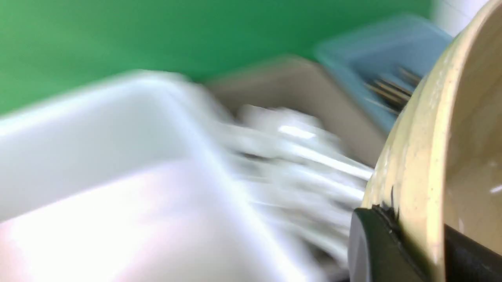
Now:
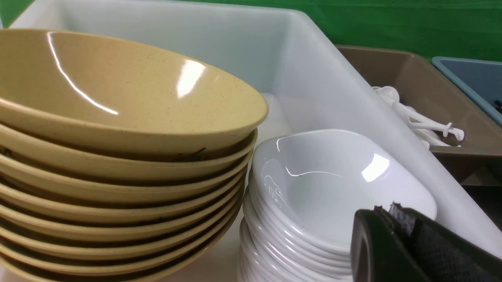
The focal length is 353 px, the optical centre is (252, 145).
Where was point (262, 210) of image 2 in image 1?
out of view
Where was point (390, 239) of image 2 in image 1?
on the gripper
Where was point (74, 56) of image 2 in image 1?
out of view
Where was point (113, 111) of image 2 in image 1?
out of view
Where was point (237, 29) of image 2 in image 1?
[135, 114]
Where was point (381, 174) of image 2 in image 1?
out of view
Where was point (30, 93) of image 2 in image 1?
out of view
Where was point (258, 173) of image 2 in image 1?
out of view
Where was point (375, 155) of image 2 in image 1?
out of view
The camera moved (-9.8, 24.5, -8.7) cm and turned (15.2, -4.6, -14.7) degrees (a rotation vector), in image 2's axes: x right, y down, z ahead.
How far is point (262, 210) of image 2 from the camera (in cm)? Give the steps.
Same point in image 1: out of view, so can't triangulate
Estimated depth ≈ 24.7 cm
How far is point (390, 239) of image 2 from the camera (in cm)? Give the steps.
Same point in image 1: it moves with the camera, so can't triangulate
Estimated depth ≈ 9.3 cm
